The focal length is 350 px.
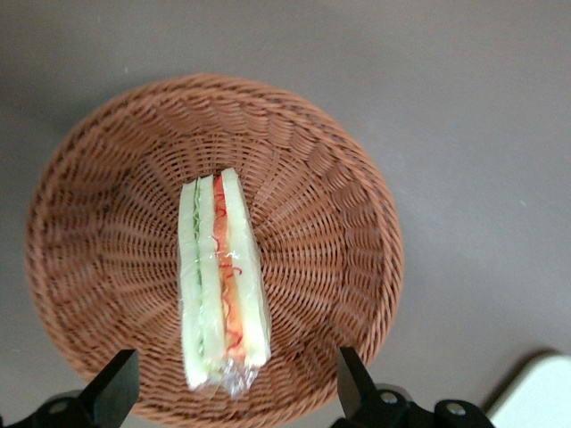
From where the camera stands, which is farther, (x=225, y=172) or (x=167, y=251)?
(x=167, y=251)

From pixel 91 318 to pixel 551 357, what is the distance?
0.443 metres

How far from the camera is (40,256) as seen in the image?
10.33 inches

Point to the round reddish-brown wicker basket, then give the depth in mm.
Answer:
[117, 178], 290 mm

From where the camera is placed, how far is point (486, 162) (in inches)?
12.16

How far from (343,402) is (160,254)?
21.9 centimetres

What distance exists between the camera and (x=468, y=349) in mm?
348

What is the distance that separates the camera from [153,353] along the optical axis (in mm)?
321

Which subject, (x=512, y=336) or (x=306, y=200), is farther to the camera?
(x=512, y=336)

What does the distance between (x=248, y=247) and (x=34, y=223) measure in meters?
0.164

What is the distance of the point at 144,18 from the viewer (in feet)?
0.910

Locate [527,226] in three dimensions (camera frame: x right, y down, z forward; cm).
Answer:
(22.5, 0.7, 32.2)

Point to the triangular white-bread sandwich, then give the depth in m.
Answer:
(221, 281), 0.225 m

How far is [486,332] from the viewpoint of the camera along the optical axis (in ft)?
1.130

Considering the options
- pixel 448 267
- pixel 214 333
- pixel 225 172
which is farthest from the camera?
pixel 448 267

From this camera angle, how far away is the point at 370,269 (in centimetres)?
28.4

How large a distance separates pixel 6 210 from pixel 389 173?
0.343 metres

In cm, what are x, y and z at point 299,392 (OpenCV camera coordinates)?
(1.0, 15.2, 29.9)

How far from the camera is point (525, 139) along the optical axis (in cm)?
30.5
